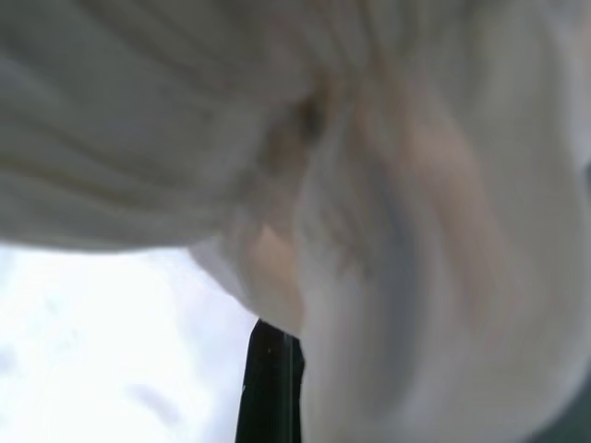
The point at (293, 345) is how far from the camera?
7.4 centimeters

